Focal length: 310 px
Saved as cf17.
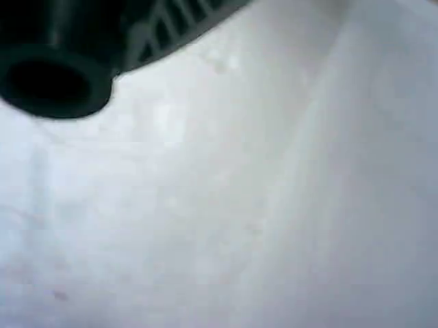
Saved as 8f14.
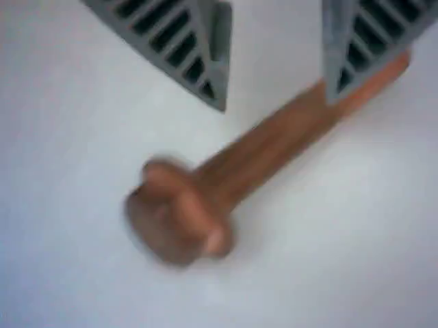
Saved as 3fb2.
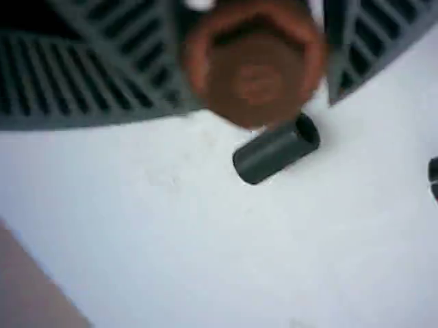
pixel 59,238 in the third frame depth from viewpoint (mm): 206
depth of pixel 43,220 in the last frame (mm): 204
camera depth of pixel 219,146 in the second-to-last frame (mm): 163
